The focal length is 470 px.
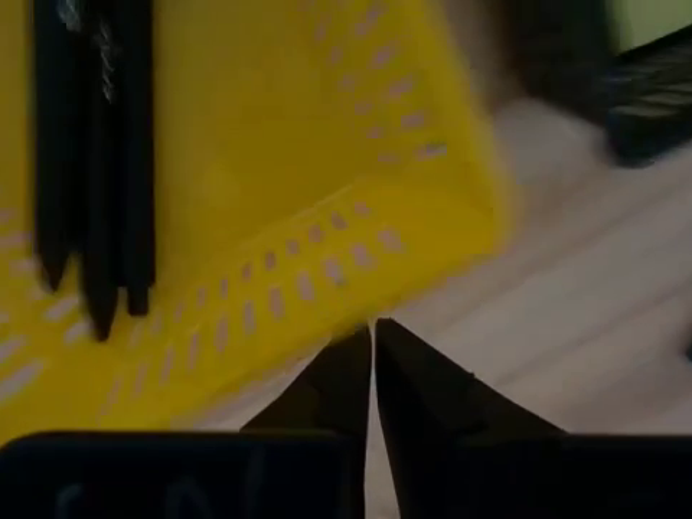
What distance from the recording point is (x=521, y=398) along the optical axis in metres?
0.18

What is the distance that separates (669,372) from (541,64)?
13.3 centimetres

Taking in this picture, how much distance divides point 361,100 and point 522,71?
0.05 metres

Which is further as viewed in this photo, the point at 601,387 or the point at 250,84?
the point at 601,387

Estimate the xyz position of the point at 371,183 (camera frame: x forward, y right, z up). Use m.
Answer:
(0.134, 0.007, 0.022)

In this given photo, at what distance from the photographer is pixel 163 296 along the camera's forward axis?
0.454 feet

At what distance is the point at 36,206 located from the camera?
122 mm

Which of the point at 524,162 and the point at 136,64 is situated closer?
the point at 136,64

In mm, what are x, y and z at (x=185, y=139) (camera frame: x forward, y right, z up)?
(128, -45, 33)

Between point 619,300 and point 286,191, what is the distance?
5.01 inches

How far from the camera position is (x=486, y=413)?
6.3 cm

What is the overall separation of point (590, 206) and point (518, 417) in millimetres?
119

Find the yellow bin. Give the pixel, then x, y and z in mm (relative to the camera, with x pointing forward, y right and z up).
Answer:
[302,188], at (136, -13, 21)

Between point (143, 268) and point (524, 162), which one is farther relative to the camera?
point (524, 162)

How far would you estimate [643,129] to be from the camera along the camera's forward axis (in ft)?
0.32

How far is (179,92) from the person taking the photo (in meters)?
0.12

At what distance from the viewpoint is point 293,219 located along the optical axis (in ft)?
0.45

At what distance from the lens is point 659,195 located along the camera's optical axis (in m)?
0.16
